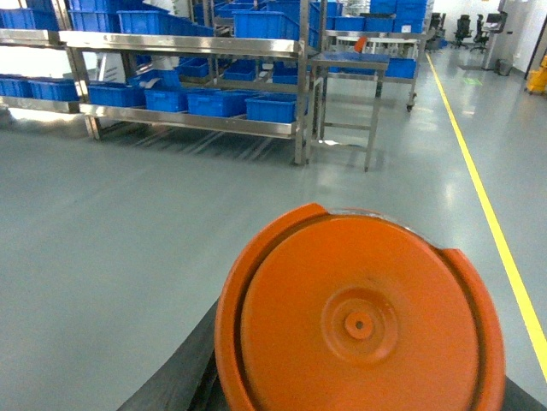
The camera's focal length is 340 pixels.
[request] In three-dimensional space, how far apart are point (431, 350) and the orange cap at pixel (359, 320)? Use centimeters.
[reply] 1.5 centimetres
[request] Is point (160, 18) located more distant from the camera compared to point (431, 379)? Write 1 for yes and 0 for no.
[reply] 1
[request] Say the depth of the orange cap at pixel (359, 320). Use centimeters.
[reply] 7.0 centimetres
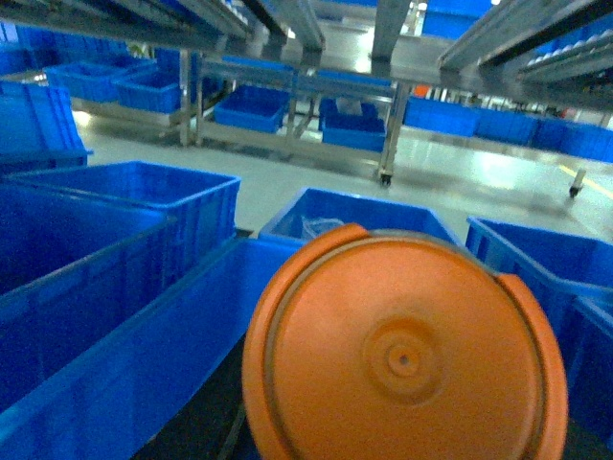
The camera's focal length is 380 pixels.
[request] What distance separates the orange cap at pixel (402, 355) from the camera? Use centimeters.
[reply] 7.4 centimetres
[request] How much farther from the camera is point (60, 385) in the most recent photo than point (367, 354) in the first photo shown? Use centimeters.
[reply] 17.3 centimetres
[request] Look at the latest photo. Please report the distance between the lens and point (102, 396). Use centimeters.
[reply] 28.1 centimetres
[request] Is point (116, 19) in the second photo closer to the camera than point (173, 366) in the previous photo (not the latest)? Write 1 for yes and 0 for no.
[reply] 0
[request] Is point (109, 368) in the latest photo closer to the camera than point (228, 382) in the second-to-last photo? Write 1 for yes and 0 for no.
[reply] 0
